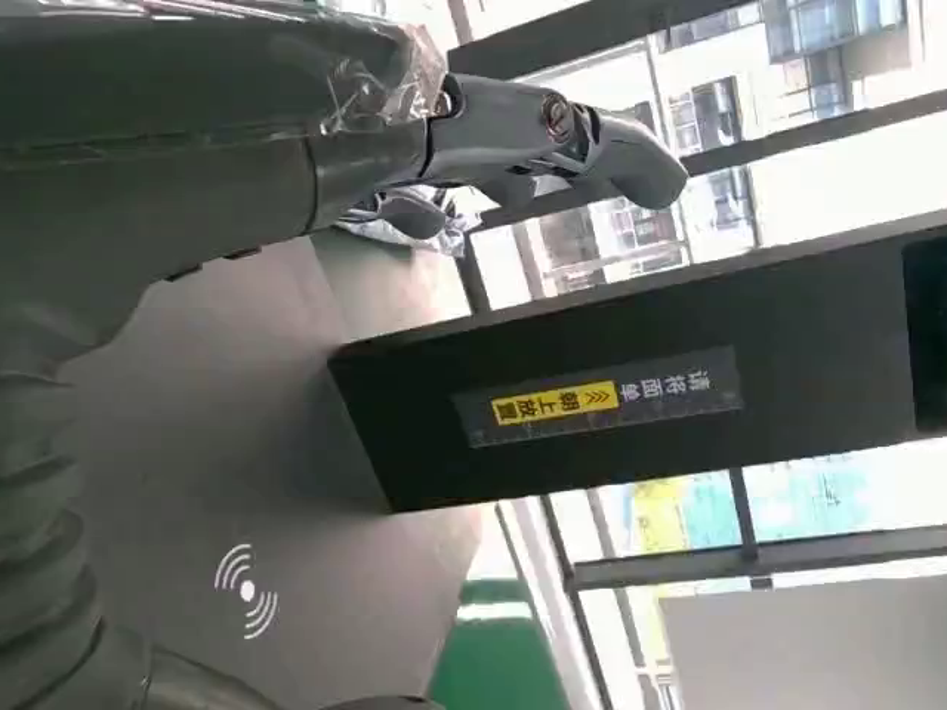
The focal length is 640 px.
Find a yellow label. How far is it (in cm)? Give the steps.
Position in the image: (585, 398)
Endpoints: (494, 413), (615, 393)
Apparent size = √((615 − 494)² + (413 − 393)²) = 123 px
True size ≈ 9.5 cm
Distance = focal length × true size ÷ apparent size = 640 × 9.5 ÷ 123 = 49.4 cm
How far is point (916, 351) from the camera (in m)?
0.406
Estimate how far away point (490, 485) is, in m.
0.521
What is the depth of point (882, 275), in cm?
39.4
